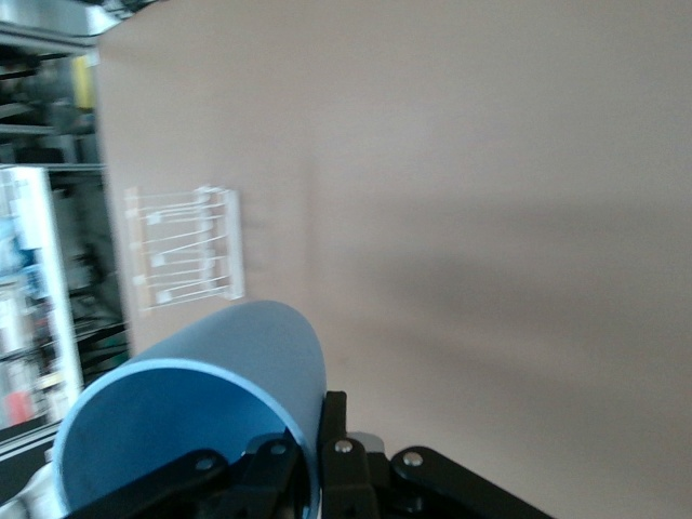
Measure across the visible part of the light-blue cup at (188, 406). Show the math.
Actual span ≈ 7.3 cm
Edges: (75, 404), (320, 410)
Apparent span = √((320 - 75)² + (410 - 404)²) = 245 px
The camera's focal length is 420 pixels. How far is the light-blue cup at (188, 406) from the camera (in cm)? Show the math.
Depth = focal length · actual span / apparent span = 420 · 7.3 / 245 = 12.5 cm
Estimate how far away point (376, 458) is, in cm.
11.9
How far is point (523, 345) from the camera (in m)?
0.497
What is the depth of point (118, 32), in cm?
116.8
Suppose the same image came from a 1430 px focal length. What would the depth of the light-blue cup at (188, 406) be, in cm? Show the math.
Depth = focal length · actual span / apparent span = 1430 · 7.3 / 245 = 42.6 cm
